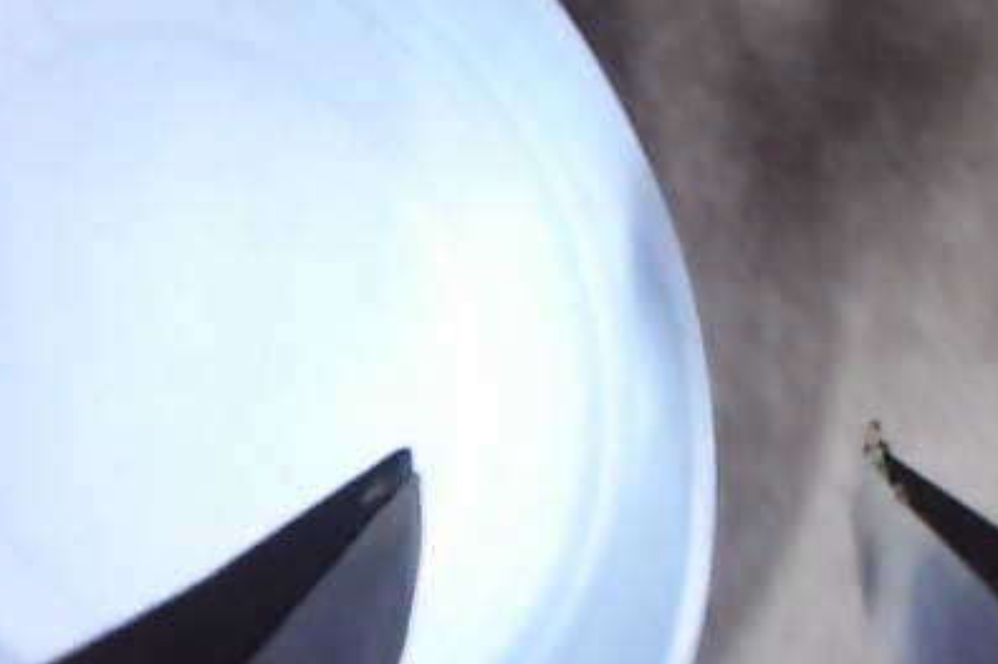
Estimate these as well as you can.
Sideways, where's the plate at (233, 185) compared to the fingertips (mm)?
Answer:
66 millimetres to the left.
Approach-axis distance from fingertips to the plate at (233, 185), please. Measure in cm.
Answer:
Roughly 6.3 centimetres.
